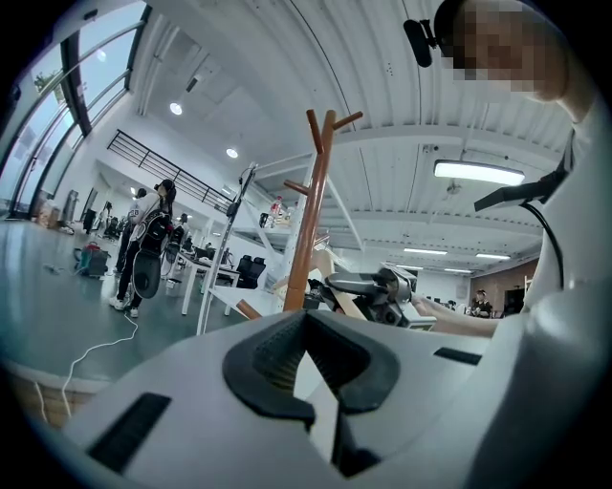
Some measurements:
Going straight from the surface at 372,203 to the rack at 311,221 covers 294 cm.
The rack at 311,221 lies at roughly 27 cm from the camera.
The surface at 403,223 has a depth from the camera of 311 cm.
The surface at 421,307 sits 21 cm from the camera.
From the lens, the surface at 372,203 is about 277 cm away.
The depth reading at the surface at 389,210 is 281 cm.
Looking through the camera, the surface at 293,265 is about 25 cm away.
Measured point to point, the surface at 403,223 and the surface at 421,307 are 365 cm apart.
